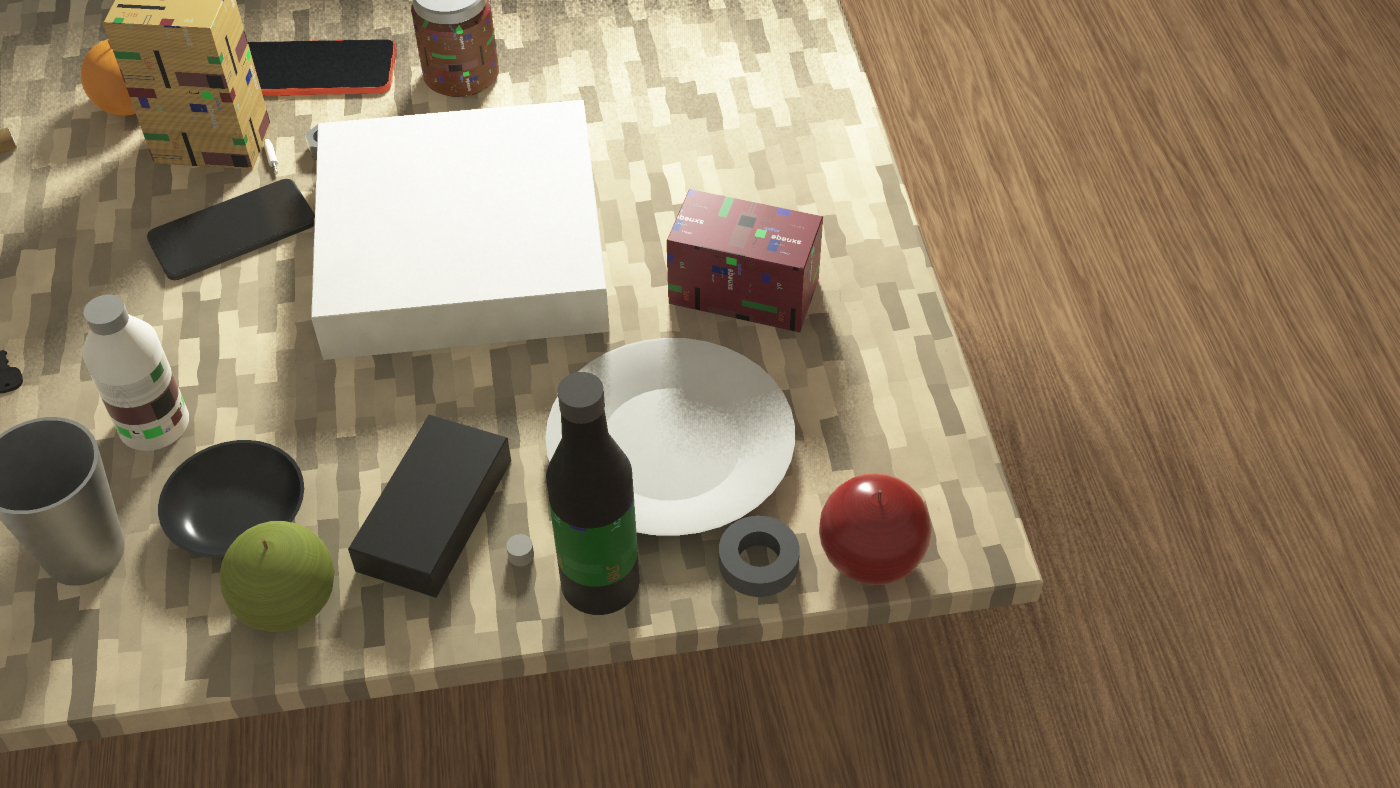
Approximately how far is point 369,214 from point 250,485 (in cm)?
26.7

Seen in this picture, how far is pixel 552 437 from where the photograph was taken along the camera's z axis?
1.297 metres

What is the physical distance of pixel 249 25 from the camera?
5.439ft

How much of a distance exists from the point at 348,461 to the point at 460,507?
12.6 cm

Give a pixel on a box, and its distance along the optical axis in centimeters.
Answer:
(190, 80), 144.2 centimeters

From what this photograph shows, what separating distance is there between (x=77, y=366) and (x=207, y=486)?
0.619 ft

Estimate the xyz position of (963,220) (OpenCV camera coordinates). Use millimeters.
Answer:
(383, -252, 2352)

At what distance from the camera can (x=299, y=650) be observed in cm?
119.6

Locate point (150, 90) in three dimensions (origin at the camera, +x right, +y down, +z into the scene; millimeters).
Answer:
(-494, -273, 1456)

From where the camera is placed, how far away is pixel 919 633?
1.919 m

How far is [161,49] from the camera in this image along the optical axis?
55.80 inches

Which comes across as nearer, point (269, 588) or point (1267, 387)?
point (269, 588)

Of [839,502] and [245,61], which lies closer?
[839,502]

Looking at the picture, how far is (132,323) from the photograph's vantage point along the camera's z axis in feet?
4.071

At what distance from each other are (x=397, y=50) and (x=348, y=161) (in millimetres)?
229

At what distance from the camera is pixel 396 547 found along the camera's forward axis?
1.214 metres

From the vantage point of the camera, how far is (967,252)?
2.312 metres

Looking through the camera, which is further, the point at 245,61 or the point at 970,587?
the point at 245,61
